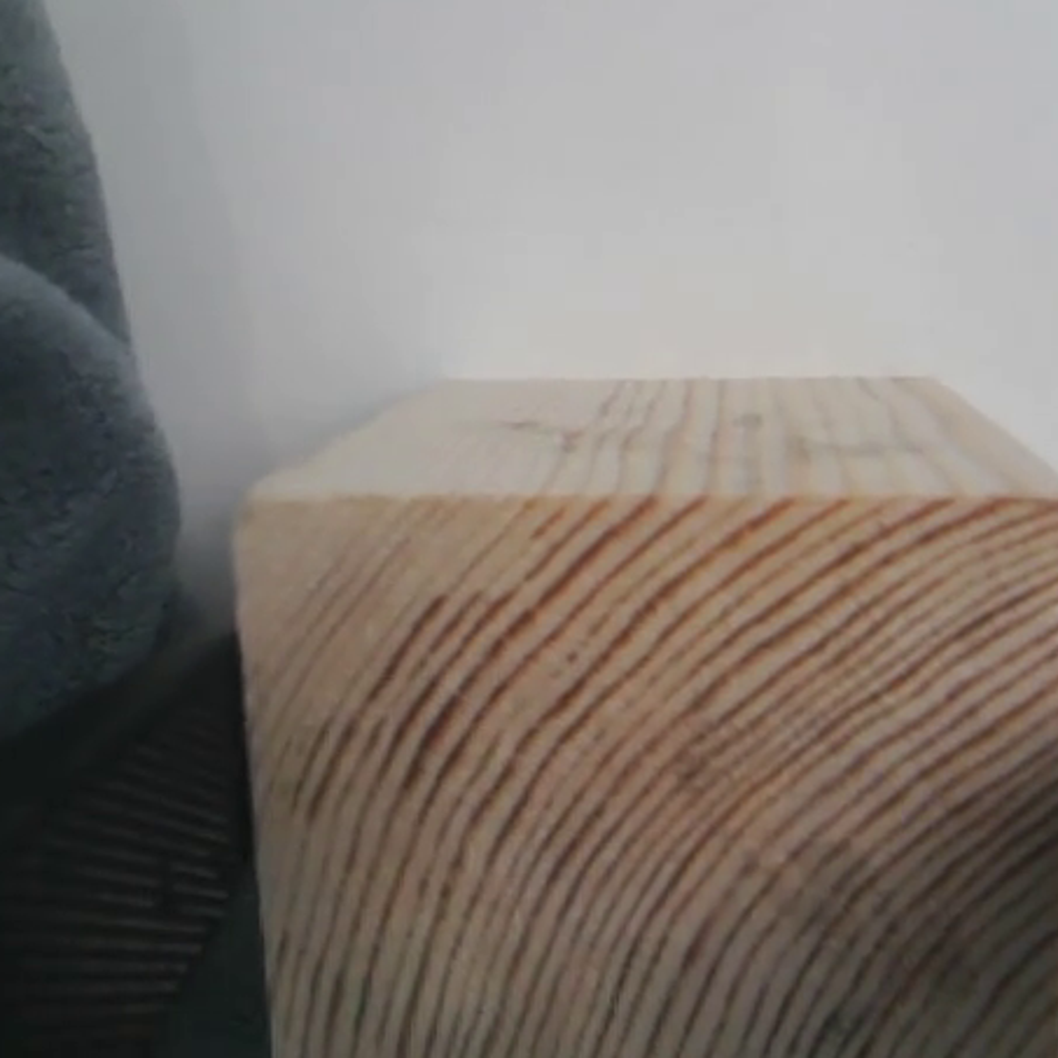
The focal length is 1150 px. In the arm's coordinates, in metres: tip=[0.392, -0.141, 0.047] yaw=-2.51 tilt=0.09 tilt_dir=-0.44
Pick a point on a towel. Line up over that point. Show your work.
Towel: at (52, 475)
Where the gripper would land: (688, 752)
Offset right in the picture ~ -0.086 m
Offset up in the picture ~ 0.017 m
Picture right, in the arm's axes = (cos(yaw), sin(yaw)) = (cos(-2.51), sin(-2.51)) = (-0.807, -0.590)
Picture up, in the arm's axes = (-sin(yaw), cos(yaw)) = (0.590, -0.807)
Move = offset right * picture right + offset up * picture up = -0.086 * (-0.807, -0.590) + 0.017 * (0.590, -0.807) = (0.079, 0.037) m
Goal = tip + move = (0.392, -0.141) + (0.079, 0.037) = (0.471, -0.104) m
Distance to move = sqrt(0.079**2 + 0.037**2) = 0.087 m
Lined up before moving (within 0.02 m)? 0.087 >= 0.02, so no
